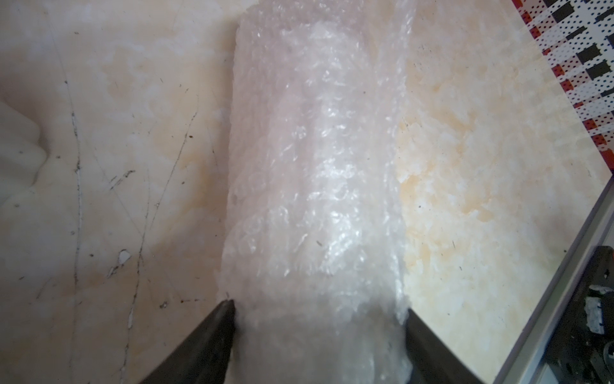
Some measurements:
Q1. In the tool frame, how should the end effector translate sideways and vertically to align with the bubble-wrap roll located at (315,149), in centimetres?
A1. Right: 0.2 cm / up: 6.2 cm.

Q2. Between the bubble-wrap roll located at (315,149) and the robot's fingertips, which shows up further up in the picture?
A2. The bubble-wrap roll located at (315,149).

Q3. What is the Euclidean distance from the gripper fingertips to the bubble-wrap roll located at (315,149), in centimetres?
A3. About 6.6 cm.

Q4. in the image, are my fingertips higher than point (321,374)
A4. Yes.

